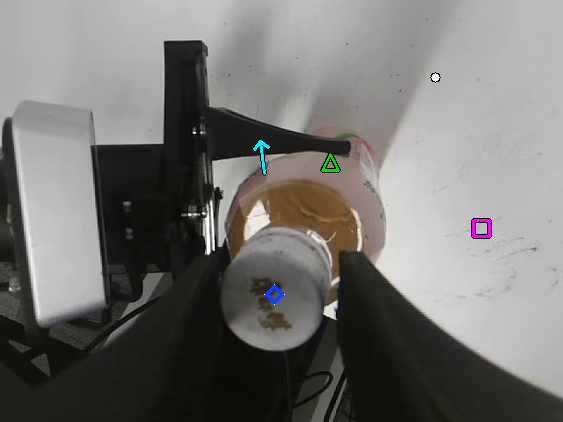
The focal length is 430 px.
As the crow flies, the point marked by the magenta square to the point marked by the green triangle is 196 mm.
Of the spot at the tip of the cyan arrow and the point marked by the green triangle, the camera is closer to the point marked by the green triangle.
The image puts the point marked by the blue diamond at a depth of 112 mm.
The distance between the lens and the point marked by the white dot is 297 mm.
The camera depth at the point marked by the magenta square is 313 mm.
